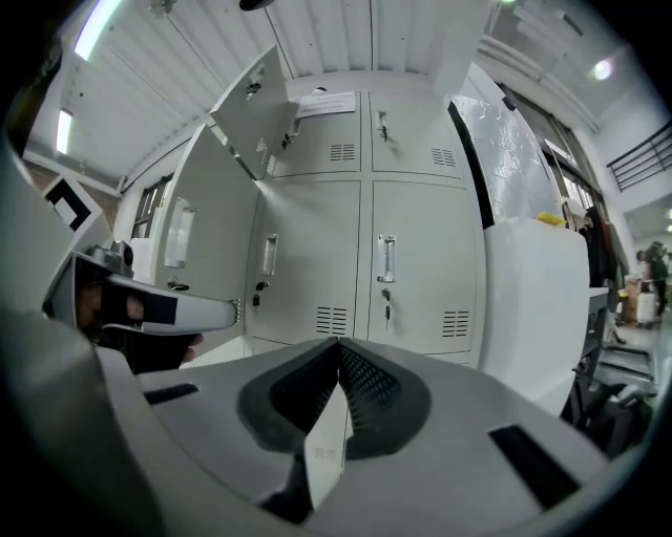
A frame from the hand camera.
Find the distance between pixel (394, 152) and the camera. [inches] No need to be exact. around 15 in
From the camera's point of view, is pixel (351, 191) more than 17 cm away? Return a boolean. true
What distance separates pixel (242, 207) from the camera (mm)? around 351 mm
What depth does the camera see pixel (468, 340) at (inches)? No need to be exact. around 12 in
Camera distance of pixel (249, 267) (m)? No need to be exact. around 0.40 m
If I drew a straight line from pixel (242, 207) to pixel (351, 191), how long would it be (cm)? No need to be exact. around 28 cm
